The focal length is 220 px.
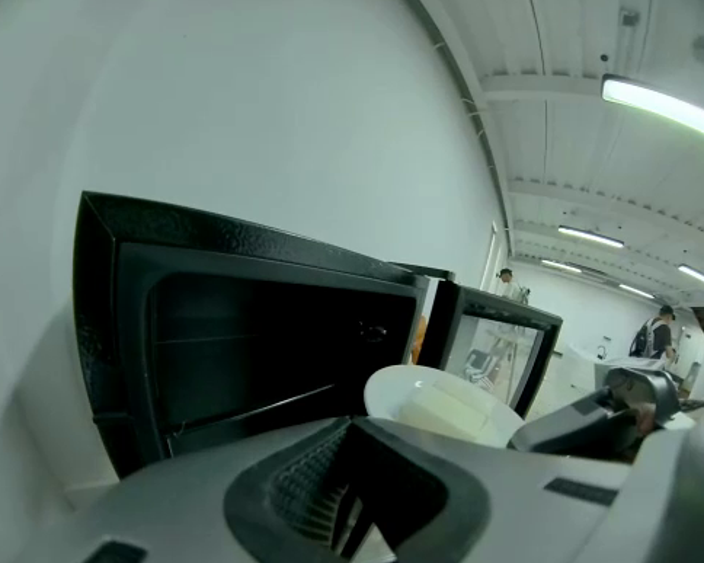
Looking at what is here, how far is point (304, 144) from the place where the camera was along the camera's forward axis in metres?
0.62

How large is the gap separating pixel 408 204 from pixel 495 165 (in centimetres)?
178.6

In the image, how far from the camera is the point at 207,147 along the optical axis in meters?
0.43

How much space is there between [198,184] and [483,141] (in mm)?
2453

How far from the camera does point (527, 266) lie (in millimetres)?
3973

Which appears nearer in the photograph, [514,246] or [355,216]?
[355,216]

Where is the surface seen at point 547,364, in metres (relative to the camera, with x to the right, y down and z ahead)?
(0.447, 0.174, 0.377)

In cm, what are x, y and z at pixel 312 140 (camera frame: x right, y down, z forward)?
(-12.3, -44.5, 63.8)

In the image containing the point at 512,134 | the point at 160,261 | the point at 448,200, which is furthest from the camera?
the point at 512,134

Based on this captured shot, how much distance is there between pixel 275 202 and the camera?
23.62 inches

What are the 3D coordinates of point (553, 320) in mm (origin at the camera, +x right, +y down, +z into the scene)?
(439, 71, 374)

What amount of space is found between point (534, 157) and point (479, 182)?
83.1 centimetres

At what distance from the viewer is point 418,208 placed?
3.868 ft

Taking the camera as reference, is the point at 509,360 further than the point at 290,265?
Yes

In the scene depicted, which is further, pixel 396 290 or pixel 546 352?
pixel 546 352

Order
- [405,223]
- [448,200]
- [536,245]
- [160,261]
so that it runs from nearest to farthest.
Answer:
[160,261], [405,223], [448,200], [536,245]

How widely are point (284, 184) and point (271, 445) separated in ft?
2.17

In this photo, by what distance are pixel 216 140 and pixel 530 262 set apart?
5315 millimetres

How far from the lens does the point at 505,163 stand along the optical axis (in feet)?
7.24

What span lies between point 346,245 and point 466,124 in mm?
1617

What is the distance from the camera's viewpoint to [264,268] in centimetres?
13.1

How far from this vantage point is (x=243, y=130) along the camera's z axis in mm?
486

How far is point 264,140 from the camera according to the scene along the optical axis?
20.96 inches
